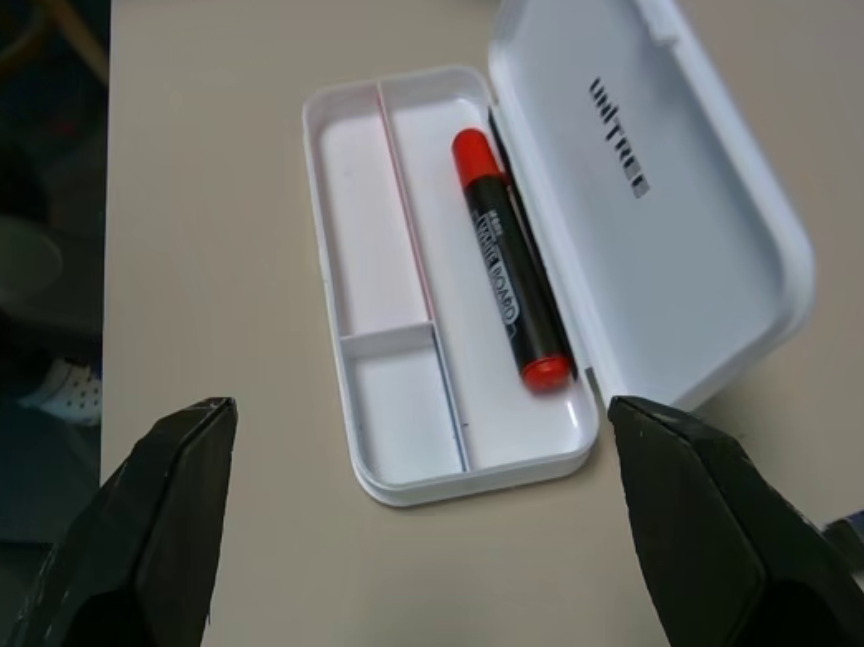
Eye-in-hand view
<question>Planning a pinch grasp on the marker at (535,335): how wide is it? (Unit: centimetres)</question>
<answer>1.8 centimeters.</answer>
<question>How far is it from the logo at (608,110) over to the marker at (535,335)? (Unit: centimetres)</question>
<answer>7.8 centimeters.</answer>
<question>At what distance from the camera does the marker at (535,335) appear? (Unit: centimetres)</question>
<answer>22.9 centimeters.</answer>
